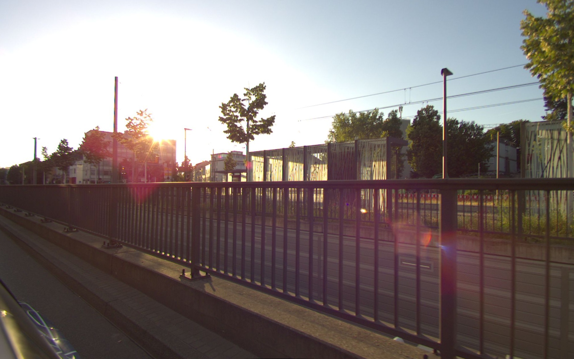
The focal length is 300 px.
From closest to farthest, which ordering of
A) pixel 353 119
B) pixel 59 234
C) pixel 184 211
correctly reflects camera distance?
1. pixel 59 234
2. pixel 184 211
3. pixel 353 119

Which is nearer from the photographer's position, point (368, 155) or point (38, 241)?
point (38, 241)

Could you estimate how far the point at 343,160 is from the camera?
11487mm

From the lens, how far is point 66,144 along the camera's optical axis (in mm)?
32939

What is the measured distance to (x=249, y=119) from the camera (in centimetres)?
1258

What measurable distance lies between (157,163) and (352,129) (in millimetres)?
53689

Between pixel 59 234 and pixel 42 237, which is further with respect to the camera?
pixel 42 237

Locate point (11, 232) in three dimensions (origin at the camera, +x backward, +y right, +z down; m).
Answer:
(-8.44, -7.68, 1.48)

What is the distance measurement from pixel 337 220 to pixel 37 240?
766cm

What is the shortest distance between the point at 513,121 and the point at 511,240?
8514 cm

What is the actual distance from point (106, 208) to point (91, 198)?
2.69 ft

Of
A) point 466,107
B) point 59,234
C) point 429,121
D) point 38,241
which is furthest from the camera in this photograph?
point 429,121

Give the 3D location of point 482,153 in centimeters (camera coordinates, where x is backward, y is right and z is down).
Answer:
(-5054, 3382, -420)

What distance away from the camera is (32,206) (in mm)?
9342

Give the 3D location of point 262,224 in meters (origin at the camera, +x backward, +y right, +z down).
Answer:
(-9.80, -0.65, 1.47)

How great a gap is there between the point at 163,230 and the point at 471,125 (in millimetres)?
57276

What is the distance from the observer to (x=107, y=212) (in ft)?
15.9

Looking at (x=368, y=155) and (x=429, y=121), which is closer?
(x=368, y=155)

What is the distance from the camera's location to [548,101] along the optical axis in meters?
54.7

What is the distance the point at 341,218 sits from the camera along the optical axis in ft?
27.9

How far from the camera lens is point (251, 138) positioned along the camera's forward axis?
41.9ft

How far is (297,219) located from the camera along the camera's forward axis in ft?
30.1

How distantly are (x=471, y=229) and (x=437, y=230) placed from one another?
27.4 inches
